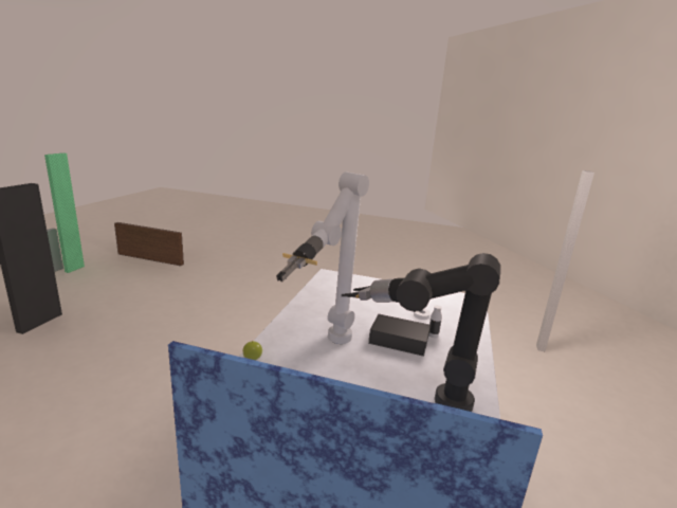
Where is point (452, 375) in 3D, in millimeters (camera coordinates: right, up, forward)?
(327, -348, 1172)

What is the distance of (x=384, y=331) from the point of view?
4.948ft

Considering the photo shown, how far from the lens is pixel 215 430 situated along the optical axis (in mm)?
1080

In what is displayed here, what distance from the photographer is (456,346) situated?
45.94 inches

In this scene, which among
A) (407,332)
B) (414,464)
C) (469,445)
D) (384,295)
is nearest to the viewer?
(469,445)

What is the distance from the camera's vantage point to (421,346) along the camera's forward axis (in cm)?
147.2

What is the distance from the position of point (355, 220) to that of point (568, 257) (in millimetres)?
1777

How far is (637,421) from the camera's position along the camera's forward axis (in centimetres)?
215.8

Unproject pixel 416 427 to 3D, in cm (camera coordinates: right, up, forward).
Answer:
(17.1, -38.1, 89.8)

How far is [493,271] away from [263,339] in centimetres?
87.2

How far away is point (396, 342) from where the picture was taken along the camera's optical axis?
150.0 cm

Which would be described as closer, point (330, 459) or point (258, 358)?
point (330, 459)

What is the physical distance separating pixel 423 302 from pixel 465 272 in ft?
0.456

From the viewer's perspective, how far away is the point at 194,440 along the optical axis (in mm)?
1116

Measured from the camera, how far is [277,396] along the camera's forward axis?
3.225 feet

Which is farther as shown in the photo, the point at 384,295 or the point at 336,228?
the point at 336,228

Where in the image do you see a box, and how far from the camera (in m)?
(400, 334), 1.494 m

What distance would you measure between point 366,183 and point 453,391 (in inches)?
27.74
